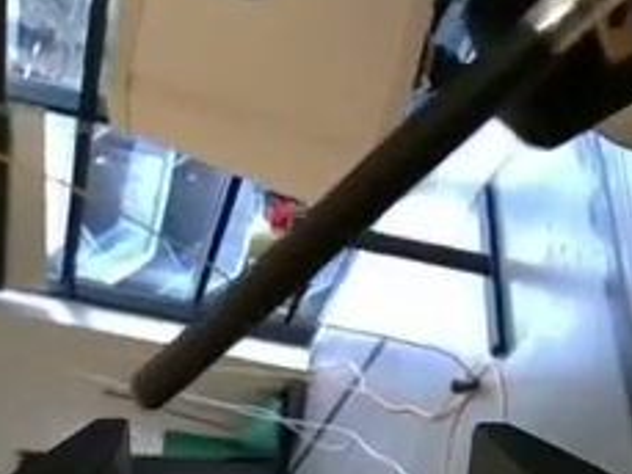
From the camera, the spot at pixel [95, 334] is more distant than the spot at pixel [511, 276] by six feet.
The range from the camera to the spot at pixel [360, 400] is fifteen feet.
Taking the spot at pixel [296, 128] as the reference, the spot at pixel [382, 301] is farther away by thirteen feet.
